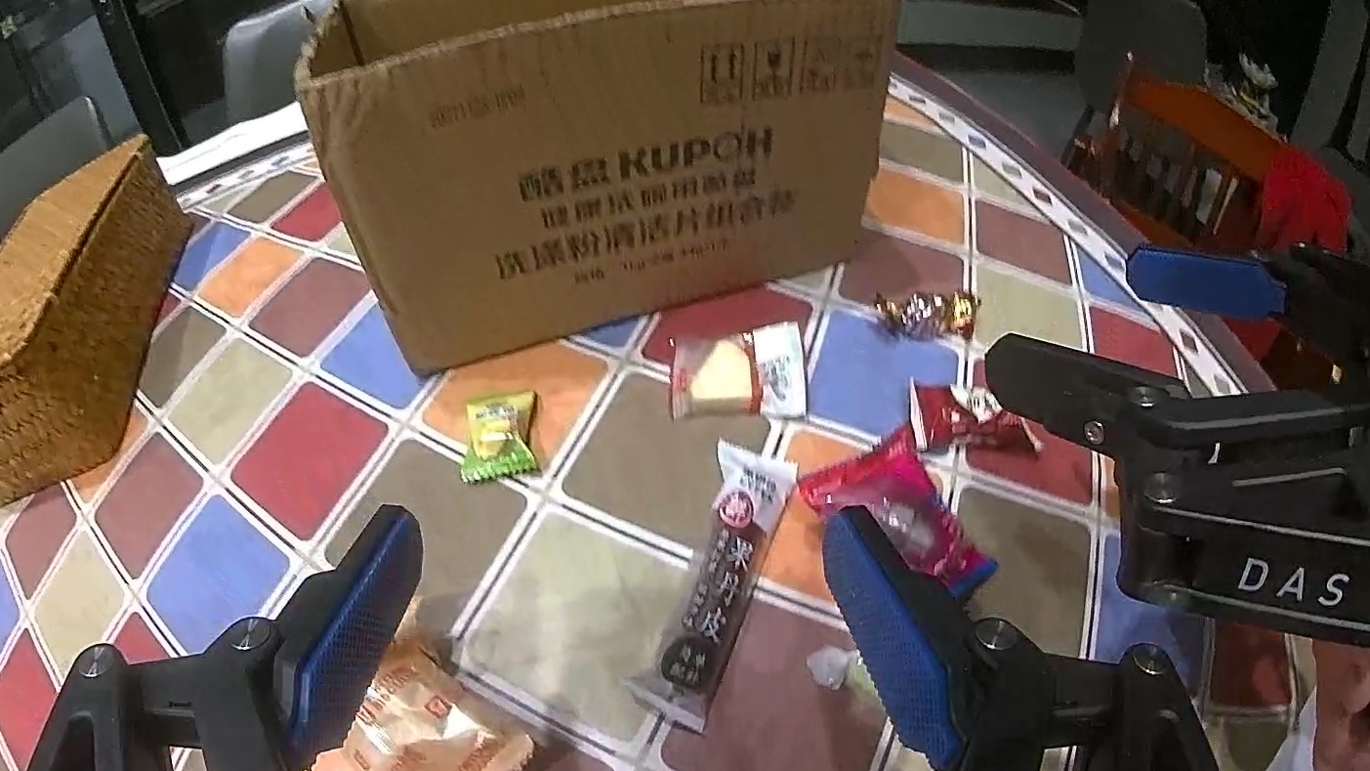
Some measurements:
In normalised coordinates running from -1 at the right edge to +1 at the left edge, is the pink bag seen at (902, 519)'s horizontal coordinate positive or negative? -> negative
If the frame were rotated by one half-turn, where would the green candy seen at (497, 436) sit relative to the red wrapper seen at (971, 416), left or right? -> right
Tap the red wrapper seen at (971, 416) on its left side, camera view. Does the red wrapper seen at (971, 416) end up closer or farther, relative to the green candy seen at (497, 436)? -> farther
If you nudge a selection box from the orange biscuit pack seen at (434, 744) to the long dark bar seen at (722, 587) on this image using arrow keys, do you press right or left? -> right
